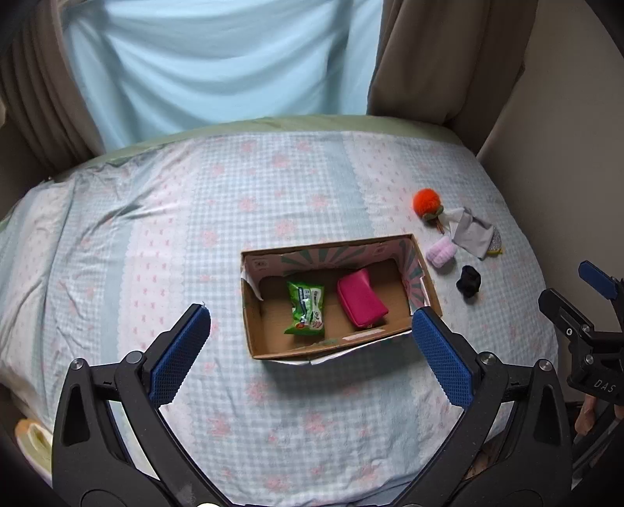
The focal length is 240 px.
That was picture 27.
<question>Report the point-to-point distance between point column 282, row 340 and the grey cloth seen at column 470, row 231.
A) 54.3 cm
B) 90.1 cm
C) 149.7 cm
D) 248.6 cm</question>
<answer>A)</answer>
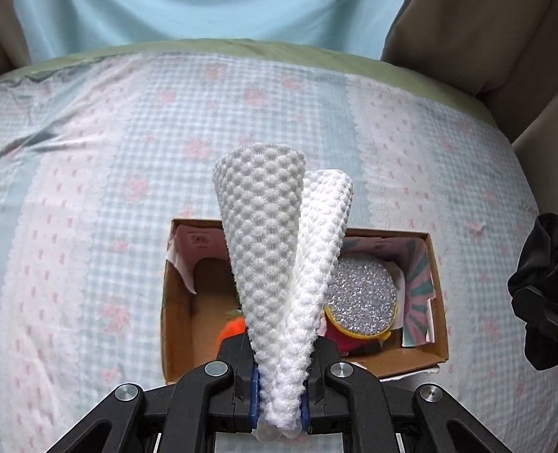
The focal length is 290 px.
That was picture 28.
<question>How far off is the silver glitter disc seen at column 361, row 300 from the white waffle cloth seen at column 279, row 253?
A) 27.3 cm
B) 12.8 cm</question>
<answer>A)</answer>
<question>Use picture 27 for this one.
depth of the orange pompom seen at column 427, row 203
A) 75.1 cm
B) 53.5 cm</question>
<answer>B)</answer>
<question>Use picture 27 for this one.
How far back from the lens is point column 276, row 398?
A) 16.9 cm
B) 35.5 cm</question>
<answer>B)</answer>
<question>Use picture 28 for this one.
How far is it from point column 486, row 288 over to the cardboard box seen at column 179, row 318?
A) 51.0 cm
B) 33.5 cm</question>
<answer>A)</answer>
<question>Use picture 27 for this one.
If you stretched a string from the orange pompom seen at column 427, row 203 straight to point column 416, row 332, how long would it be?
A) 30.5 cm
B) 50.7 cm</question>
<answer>B)</answer>
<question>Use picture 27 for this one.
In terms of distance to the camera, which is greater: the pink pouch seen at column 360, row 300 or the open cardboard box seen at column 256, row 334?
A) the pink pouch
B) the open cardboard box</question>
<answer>A)</answer>
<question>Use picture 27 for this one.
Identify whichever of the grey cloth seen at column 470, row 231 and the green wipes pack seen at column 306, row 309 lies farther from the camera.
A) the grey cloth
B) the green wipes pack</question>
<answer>A)</answer>
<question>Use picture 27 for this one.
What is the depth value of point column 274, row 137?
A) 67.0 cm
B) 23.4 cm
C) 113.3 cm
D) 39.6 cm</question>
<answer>A)</answer>
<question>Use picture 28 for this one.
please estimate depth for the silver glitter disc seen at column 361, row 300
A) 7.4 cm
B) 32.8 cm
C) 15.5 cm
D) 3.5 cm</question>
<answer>B)</answer>
